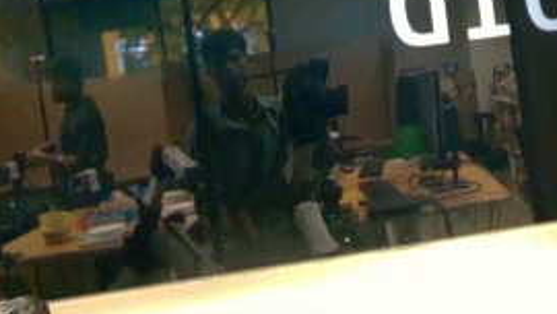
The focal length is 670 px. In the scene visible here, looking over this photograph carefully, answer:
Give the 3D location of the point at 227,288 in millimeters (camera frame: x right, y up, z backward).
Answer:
(-51, -140, -760)

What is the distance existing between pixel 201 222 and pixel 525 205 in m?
0.366

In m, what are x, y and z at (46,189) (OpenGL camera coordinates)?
(-0.246, -0.032, -0.778)

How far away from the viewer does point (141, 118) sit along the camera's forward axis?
761 millimetres

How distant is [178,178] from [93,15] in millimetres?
198

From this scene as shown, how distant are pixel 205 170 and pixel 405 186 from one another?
223mm

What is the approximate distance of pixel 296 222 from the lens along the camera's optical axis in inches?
30.11

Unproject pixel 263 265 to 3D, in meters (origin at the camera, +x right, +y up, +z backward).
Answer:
(-0.013, -0.119, -0.773)

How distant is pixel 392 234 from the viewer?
0.760m

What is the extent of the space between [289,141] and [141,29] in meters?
0.201

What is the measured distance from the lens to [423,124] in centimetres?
74.4

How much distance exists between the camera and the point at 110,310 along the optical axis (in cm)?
76.0

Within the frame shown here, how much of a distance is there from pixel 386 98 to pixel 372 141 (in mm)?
51

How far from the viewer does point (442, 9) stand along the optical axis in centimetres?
72.7

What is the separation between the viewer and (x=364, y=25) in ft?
2.409

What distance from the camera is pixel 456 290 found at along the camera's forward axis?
716mm

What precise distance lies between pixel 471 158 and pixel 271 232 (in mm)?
240

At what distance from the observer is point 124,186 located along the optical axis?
2.531ft
